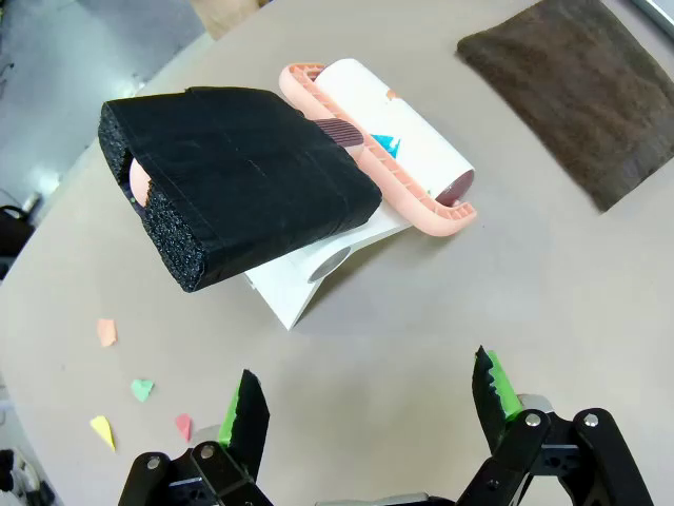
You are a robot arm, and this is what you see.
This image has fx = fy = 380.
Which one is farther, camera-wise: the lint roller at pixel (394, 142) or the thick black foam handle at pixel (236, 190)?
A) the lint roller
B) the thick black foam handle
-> A)
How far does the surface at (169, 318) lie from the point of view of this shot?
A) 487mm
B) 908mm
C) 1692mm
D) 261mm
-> D)
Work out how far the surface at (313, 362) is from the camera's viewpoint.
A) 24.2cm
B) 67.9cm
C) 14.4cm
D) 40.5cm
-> A)
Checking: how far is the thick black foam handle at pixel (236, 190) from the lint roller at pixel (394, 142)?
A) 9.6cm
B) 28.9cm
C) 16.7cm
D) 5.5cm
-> A)
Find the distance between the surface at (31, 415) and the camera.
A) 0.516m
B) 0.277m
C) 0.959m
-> B)
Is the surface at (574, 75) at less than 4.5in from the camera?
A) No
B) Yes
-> A)
